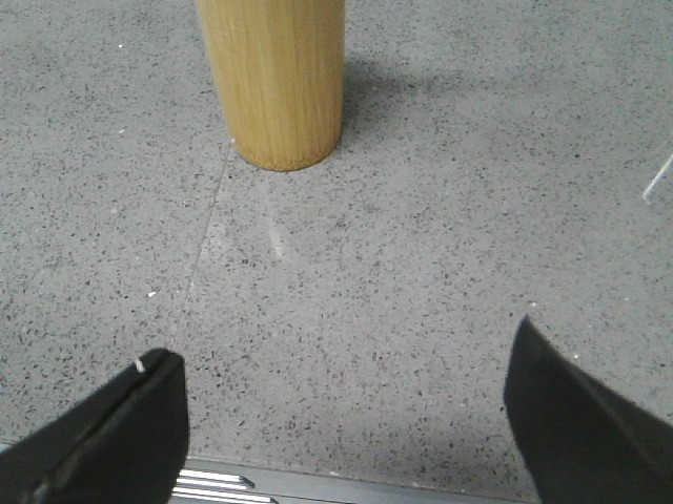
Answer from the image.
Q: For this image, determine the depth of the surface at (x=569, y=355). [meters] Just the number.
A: 0.282
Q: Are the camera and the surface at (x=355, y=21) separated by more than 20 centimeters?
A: yes
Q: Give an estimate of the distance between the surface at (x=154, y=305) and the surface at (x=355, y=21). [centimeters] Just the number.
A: 28.2
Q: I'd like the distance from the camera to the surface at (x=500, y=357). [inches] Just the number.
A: 11.1
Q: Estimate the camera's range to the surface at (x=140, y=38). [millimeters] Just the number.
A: 422
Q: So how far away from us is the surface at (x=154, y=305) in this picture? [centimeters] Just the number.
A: 30.0
